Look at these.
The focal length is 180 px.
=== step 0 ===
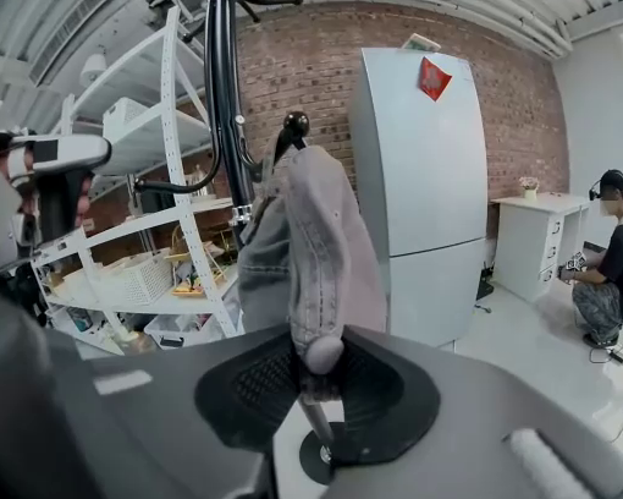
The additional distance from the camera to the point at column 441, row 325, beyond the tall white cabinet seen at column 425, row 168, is 10.5 inches.
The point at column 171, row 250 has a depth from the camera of 29.3 inches.
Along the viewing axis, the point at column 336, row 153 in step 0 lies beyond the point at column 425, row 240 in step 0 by 17.0 inches.
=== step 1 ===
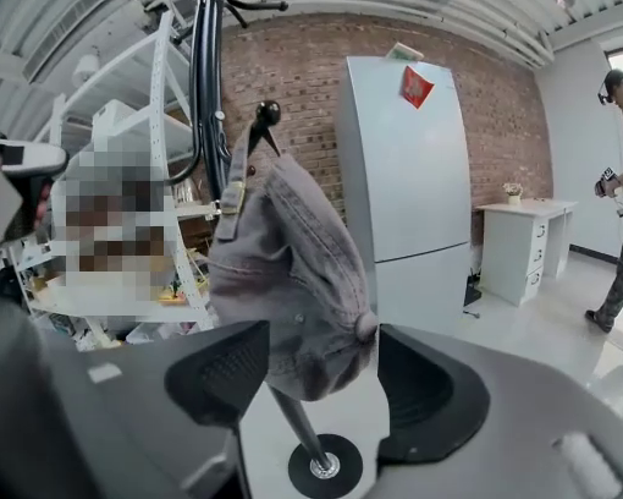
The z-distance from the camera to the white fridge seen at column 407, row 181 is 24.4 inches.
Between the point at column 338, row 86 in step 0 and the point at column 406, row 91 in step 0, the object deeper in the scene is the point at column 338, row 86 in step 0.
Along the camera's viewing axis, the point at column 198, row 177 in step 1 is 44.2 inches out.
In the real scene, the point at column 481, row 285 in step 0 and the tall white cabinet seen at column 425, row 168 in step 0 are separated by 50.2 inches, point to point.
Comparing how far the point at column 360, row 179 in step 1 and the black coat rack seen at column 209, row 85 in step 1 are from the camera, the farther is the point at column 360, row 179 in step 1.
